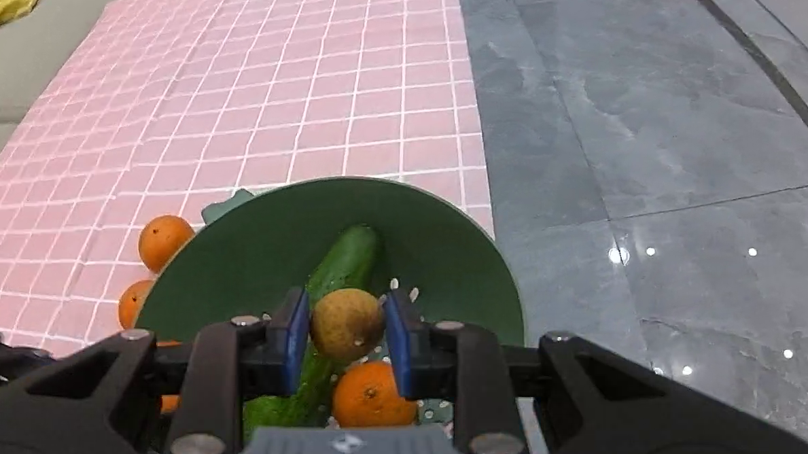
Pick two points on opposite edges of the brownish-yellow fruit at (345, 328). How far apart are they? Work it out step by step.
Real size ≈ 2.2 cm
Edge pixels: (330, 359), (364, 291)
Size in pixels = √((364 - 330)² + (359 - 291)²) = 76 px
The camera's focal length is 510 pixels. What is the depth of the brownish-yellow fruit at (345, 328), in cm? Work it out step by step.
Depth = focal length · real size / size in pixels = 510 · 2.2 / 76 = 14.8 cm
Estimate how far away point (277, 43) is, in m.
0.60
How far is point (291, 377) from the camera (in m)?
0.09
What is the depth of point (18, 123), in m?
0.71
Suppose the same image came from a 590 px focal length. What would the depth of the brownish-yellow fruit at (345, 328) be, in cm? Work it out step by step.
Depth = focal length · real size / size in pixels = 590 · 2.2 / 76 = 17.1 cm
